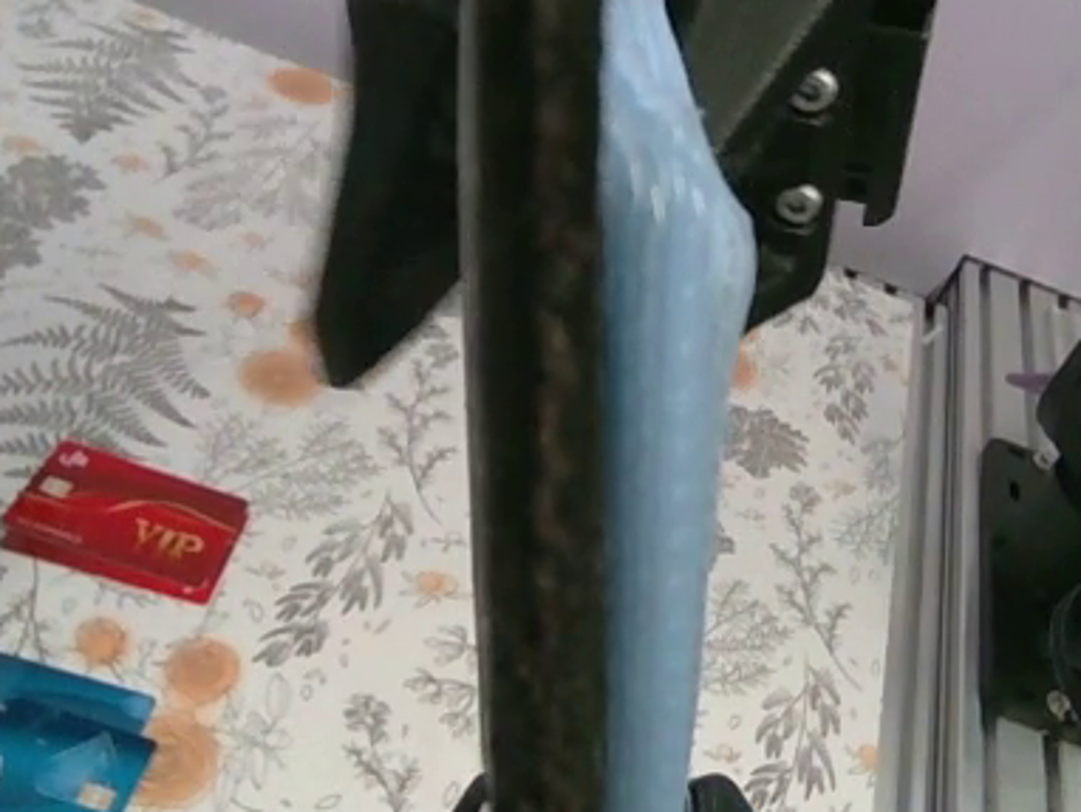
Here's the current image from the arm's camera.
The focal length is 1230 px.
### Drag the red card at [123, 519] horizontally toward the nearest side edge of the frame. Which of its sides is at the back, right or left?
right

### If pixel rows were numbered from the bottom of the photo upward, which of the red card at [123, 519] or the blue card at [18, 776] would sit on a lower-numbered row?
the blue card

